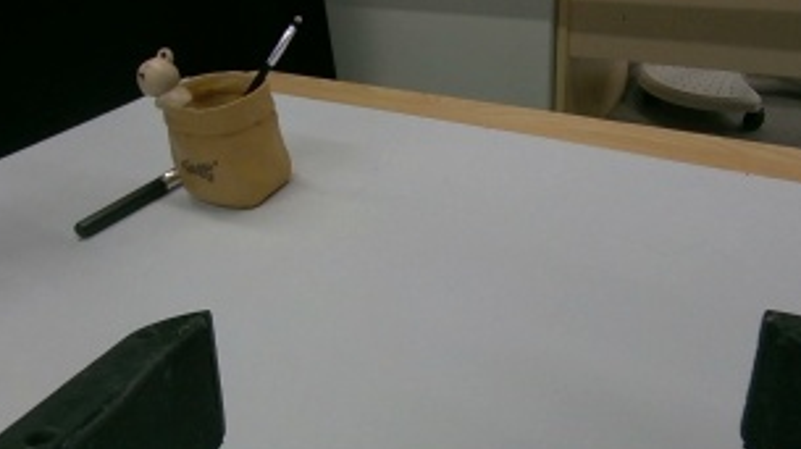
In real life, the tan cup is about 4.1 in long.
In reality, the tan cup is 2.9 in wide.
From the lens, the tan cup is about 15.4 in away.
